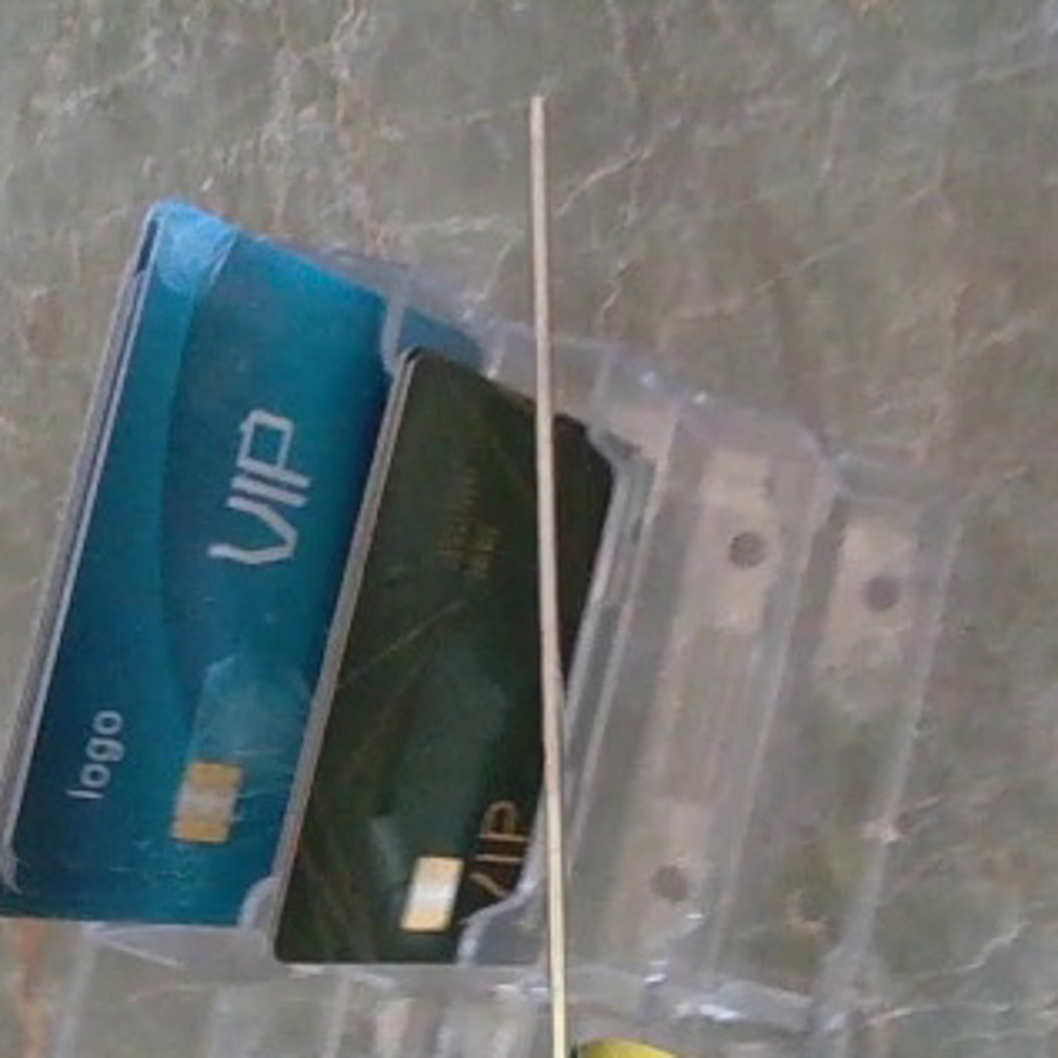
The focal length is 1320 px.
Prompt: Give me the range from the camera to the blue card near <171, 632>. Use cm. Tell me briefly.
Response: About 17.2 centimetres from the camera.

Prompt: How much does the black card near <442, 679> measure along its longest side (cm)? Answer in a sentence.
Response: My estimate is 8.5 centimetres.

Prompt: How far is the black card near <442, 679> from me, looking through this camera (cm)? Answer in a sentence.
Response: I'd estimate 18.9 centimetres.

